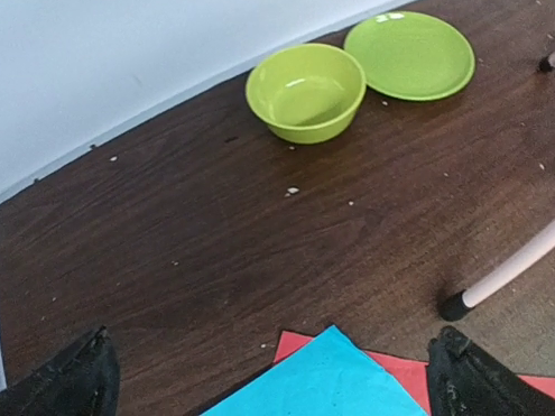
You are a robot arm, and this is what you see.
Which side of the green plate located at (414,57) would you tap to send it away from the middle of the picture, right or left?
left
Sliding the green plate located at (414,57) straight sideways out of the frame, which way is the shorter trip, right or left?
right
